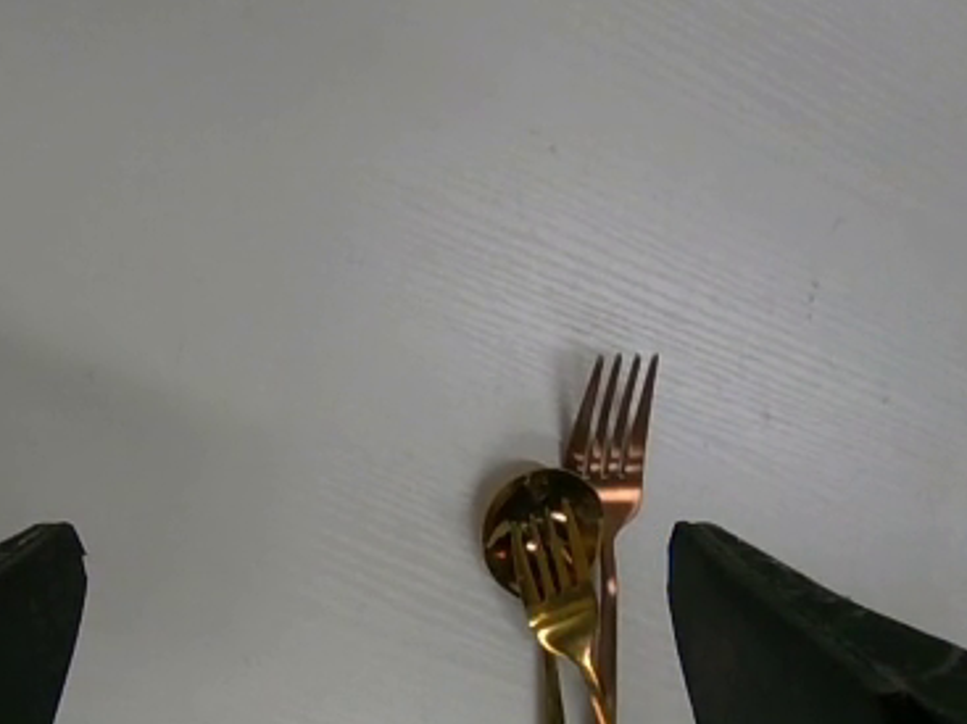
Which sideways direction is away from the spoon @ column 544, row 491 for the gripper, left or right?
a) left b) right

a

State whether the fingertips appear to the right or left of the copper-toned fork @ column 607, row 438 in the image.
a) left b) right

a

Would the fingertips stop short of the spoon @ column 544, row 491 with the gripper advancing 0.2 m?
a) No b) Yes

a

